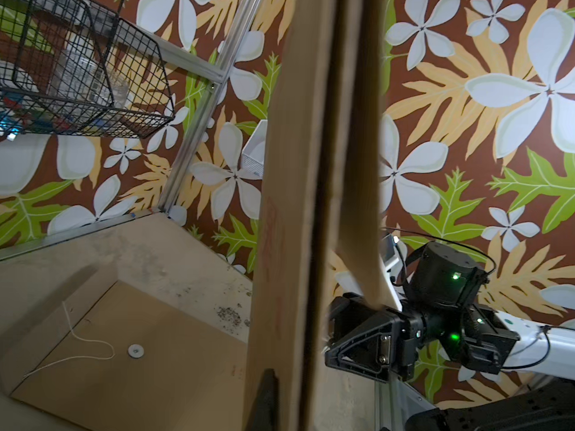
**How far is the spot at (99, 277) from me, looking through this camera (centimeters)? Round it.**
around 53 cm

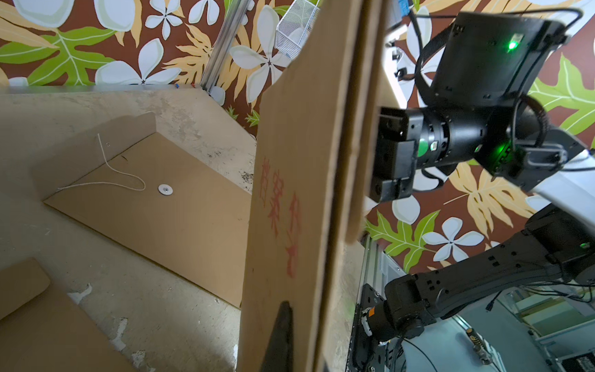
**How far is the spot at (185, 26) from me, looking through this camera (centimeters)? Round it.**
around 60 cm

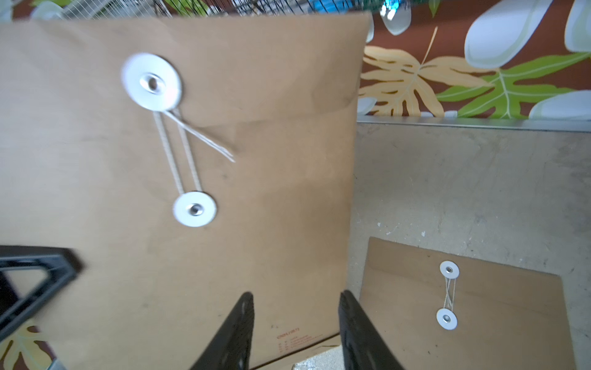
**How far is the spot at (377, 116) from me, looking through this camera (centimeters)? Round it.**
around 53 cm

